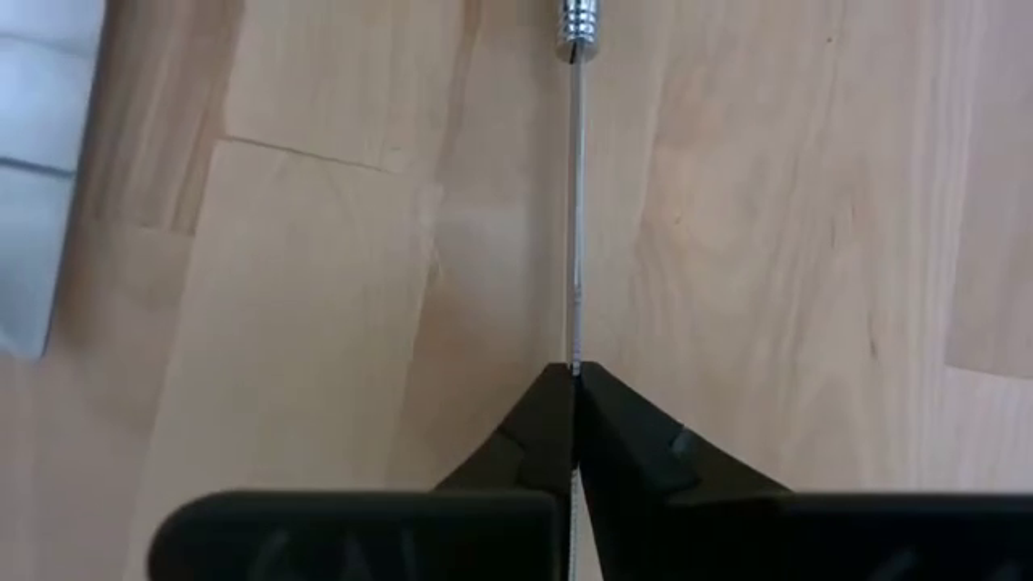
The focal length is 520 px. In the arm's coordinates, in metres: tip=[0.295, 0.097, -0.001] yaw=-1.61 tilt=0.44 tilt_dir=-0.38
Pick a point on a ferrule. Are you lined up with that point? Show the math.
Ferrule: pixel (577, 25)
Where the gripper would land: (562, 377)
Gap right in the picture ≈ 0.002 m
Gap up in the picture ≈ 0.076 m
Picture right, in the arm's axes = (cos(yaw), sin(yaw)) = (cos(-1.61), sin(-1.61)) = (-0.039, -0.999)
Picture up, in the arm's axes = (-sin(yaw), cos(yaw)) = (0.999, -0.039)
Move = gap right × picture right + gap up × picture up = 0.002 × (-0.039, -0.999) + 0.076 × (0.999, -0.039) = (0.076, -0.005) m
Target = tip + move = (0.295, 0.097) + (0.076, -0.005) = (0.371, 0.092) m
Distance to move = √(0.076² + (-0.005)²) = 0.076 m
Lined up (within 0.02 m)? 0.076 ≥ 0.02, so no
